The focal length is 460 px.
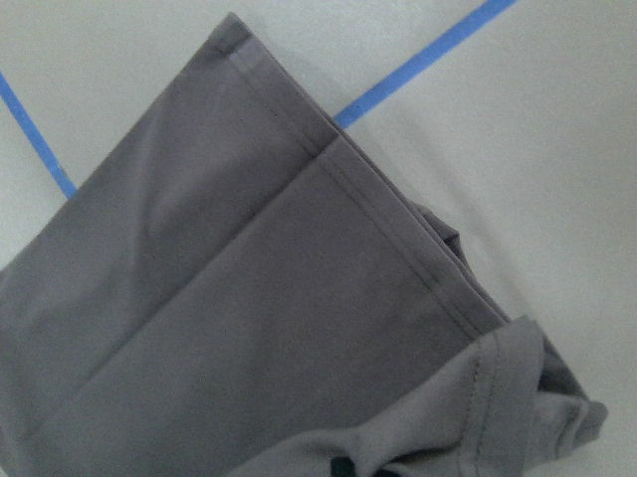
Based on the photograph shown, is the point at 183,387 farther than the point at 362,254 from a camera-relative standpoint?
Yes

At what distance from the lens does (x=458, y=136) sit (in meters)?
0.260

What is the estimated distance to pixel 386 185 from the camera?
0.866 ft

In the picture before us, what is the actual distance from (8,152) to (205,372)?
0.677 ft

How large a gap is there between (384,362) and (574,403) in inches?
3.92

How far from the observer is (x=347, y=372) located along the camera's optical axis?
0.904ft

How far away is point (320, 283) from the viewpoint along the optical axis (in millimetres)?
276

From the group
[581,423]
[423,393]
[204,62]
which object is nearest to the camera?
[423,393]

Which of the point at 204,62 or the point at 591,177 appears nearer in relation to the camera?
the point at 591,177

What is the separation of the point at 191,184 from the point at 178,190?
1.0 cm

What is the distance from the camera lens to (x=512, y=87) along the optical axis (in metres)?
0.253

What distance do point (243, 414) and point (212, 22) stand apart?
0.245m

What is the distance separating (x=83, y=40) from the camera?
30.3cm

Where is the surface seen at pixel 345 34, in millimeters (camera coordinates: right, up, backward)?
(15, 118, -268)

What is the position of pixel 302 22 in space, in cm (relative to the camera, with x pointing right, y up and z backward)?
(-1.0, 12.7, -27.2)

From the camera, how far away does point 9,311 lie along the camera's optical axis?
0.325 metres

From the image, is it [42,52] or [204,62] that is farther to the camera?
[42,52]

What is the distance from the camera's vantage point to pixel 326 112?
271 millimetres

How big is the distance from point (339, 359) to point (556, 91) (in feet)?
0.635

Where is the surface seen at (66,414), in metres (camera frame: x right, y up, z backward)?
(-0.177, -0.125, -0.321)

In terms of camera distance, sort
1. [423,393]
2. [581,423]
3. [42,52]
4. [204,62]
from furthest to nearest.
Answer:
1. [42,52]
2. [204,62]
3. [581,423]
4. [423,393]

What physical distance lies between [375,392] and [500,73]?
0.195 m

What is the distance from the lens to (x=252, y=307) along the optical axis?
11.23 inches
